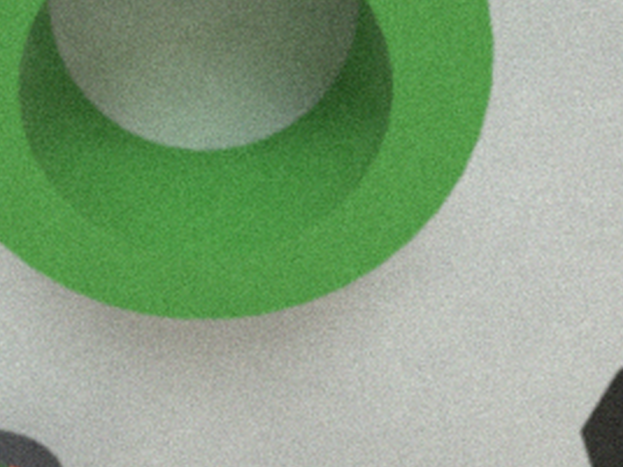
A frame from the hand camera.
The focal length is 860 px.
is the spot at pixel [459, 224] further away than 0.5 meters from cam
no
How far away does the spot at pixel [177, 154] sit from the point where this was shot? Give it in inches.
9.1
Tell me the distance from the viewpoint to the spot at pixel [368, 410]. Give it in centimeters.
30.8
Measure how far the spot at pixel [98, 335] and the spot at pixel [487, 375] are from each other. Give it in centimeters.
13.4
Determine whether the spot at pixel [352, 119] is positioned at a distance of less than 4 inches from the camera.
no
